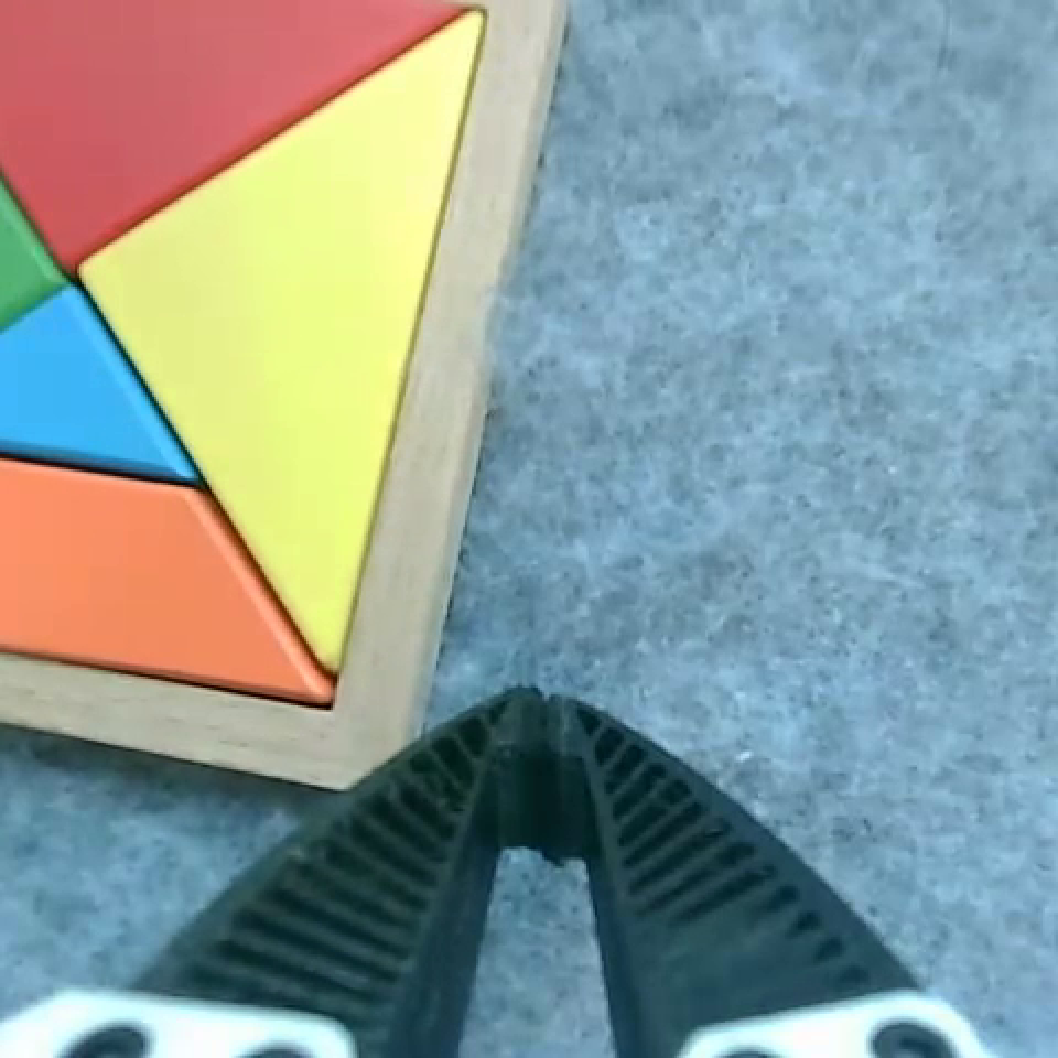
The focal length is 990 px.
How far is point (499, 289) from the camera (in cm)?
13.7
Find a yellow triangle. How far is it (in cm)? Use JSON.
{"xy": [261, 303], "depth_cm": 13.6}
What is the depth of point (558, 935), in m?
0.13
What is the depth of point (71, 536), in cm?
13.2
